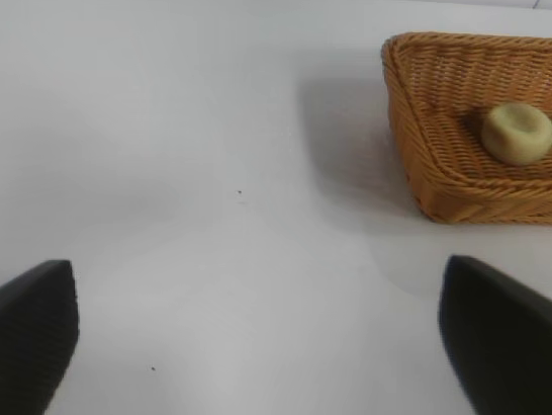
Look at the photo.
- How much farther from the viewer is the point at (332, 155) than the point at (185, 269)?
- 9.8 cm.
- Which one is closer to the lens, the point at (52, 346) or the point at (417, 184), in this image?
- The point at (52, 346).
- Please report the distance between the lens and the point at (469, 276).
- 11.1 cm.
- Straight-line distance, the point at (52, 346) to the point at (30, 321)?
- 1.2 cm.
- Which has the larger distance to the camera, the point at (51, 246) or the point at (30, 321)?
- The point at (51, 246).
- How long would a straight line from the point at (469, 276) to the point at (417, 184) be?
- 31.7 cm.
